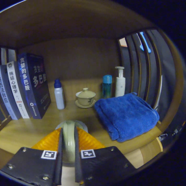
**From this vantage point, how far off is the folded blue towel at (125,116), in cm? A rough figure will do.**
about 20 cm

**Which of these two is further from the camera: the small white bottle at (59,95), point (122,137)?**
the small white bottle at (59,95)

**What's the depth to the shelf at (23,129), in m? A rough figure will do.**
about 0.17 m

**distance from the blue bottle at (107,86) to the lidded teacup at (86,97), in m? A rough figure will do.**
about 0.11 m

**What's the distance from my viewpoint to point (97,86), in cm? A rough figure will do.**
about 43 cm

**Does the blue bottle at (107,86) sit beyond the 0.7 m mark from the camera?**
no

